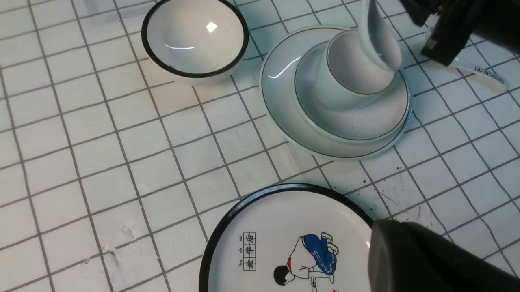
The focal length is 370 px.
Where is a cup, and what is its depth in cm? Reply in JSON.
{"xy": [345, 76], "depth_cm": 38.1}
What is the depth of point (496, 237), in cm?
40.5
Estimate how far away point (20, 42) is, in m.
0.43
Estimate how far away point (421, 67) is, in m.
0.48
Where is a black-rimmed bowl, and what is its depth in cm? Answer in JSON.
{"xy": [195, 36], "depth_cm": 43.0}
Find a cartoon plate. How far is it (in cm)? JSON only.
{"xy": [276, 226], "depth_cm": 37.5}
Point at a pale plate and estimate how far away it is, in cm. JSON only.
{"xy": [280, 101], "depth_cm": 42.5}
